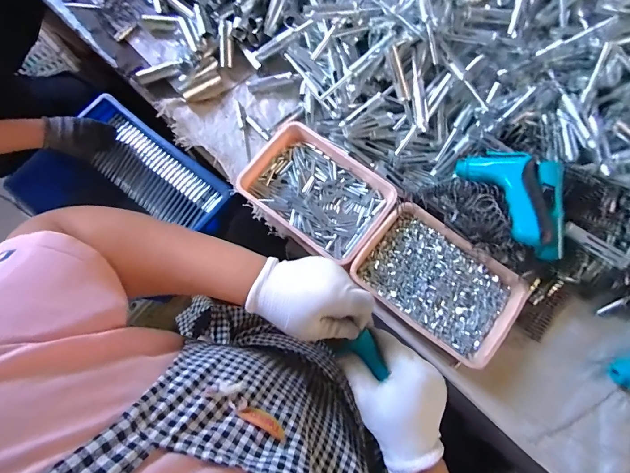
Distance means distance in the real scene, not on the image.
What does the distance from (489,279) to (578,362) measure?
155mm

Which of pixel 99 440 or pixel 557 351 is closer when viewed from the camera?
pixel 99 440

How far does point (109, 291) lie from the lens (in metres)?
0.284

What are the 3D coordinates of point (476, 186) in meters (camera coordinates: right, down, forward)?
(0.211, -0.066, 0.443)

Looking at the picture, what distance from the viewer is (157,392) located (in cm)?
24.6

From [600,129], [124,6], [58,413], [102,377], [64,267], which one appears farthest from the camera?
[124,6]

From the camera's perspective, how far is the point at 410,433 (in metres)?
0.320

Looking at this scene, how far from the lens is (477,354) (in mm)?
427

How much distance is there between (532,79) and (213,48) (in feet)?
1.603

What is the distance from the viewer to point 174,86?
1.819 ft

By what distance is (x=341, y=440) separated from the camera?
1.105 ft

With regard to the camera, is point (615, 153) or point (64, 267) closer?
point (64, 267)

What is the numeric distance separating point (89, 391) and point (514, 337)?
0.476m

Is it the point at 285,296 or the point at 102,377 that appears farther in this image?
the point at 285,296

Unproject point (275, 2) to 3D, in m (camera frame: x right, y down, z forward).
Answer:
(-0.061, -0.360, 0.523)

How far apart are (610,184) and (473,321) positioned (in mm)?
263

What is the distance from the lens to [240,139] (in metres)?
0.544

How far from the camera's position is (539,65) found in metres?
0.453

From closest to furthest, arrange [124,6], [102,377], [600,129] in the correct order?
[102,377]
[600,129]
[124,6]

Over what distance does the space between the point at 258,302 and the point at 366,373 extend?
132 millimetres

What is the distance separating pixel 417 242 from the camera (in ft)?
1.555

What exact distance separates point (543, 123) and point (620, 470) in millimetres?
440

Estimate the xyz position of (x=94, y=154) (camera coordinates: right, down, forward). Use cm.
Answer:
(-49.5, -18.3, 76.3)
